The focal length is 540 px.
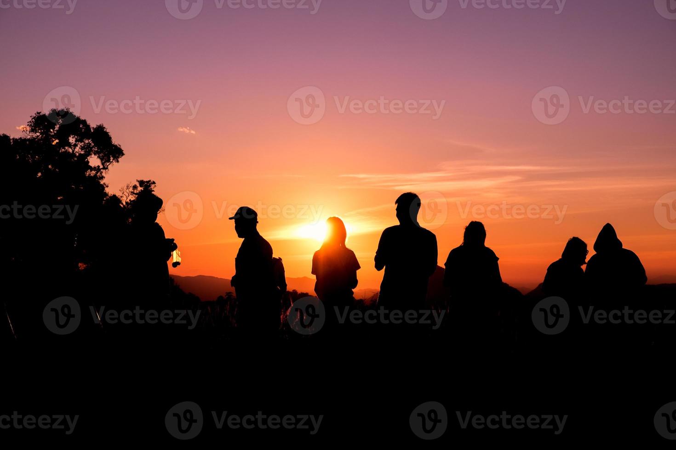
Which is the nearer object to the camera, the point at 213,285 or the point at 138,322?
the point at 138,322

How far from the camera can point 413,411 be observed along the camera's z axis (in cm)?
604

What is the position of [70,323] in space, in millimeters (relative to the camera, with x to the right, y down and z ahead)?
(-3146, 1159, 6320)

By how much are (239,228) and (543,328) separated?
4662 millimetres

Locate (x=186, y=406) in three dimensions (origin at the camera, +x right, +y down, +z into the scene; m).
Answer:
(-1.73, 2.07, 6.13)

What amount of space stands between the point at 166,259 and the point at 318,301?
2.65 metres

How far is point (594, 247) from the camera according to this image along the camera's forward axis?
315 inches

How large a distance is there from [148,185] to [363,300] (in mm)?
18191

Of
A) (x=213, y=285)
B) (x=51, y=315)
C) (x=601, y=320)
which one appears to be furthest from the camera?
(x=213, y=285)

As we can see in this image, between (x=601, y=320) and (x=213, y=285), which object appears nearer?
(x=601, y=320)

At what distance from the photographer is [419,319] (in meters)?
6.66

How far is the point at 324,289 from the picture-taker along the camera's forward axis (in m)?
8.21

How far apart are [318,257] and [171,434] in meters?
3.42

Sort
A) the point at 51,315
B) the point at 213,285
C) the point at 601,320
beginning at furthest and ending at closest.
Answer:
1. the point at 213,285
2. the point at 601,320
3. the point at 51,315

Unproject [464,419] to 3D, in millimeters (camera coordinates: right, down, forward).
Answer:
(1403, 2170, 5980)

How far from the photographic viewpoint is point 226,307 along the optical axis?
10555 mm

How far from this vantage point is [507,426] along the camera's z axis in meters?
5.87

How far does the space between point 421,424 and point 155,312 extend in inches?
139

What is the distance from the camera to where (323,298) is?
832 cm

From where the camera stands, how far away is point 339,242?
8.09m

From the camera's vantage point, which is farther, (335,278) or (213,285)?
(213,285)

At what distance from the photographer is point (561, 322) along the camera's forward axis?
7902 millimetres

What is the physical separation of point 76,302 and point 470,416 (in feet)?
15.6
